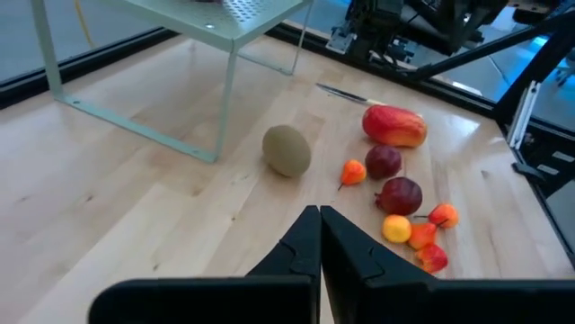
Query: Which way would a fan aimed from the fruit at column 396, row 127 at the kiwi push the air, right or left as seen by the camera?
A) right
B) left
Result: B)
Query: Is it untrue that the fruit at column 396, row 127 is not right of the kiwi?
A) yes
B) no
Result: A)
